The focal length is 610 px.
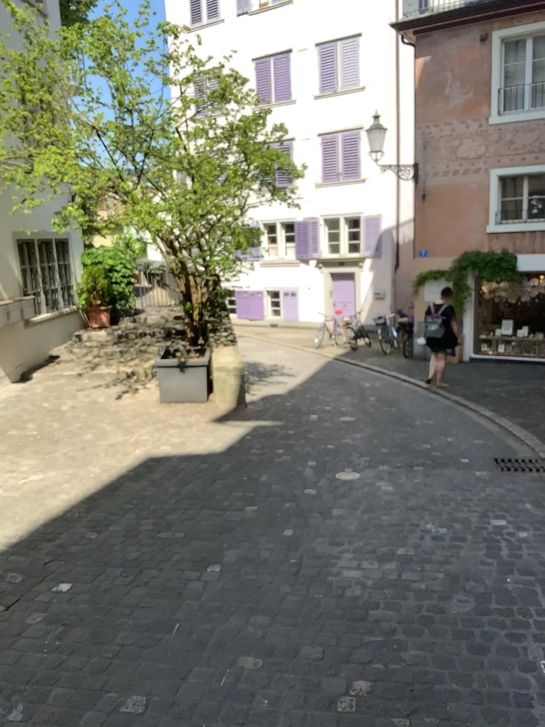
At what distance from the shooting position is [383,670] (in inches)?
92.7

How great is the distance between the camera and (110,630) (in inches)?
108

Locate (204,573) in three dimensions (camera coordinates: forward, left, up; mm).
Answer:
(3244, 367, -1124)

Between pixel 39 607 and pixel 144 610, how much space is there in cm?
53

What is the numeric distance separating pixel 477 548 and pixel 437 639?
0.99 m

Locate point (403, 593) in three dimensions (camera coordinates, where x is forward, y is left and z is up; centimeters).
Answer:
(294, -62, -112)

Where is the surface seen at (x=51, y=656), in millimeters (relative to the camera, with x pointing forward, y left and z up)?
(2557, 929, -1229)

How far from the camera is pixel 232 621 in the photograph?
2760 millimetres

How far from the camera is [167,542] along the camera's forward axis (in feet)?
12.0

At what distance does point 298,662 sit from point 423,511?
71.6 inches

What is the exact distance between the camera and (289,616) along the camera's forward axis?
279 cm

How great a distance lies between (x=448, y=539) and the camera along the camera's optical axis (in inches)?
140

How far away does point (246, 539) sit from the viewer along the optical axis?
3.67 metres

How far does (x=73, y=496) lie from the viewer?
15.0ft

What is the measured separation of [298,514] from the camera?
406cm
